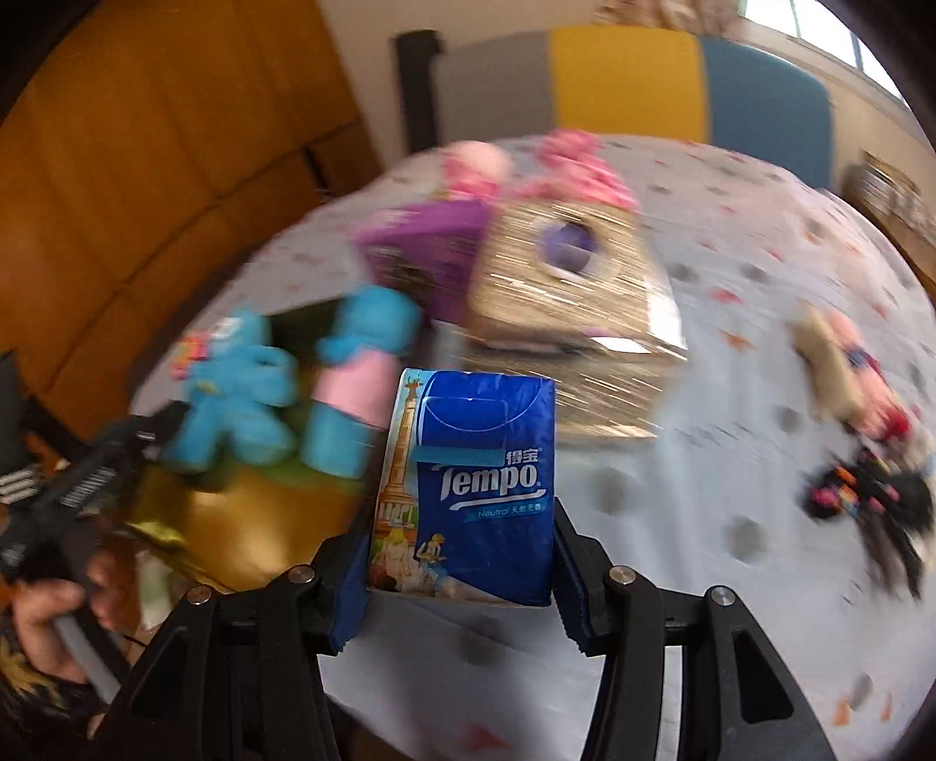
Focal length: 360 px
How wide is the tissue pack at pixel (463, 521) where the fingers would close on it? Approximately 4.7 cm.
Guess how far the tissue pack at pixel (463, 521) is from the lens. Around 9.1 cm.
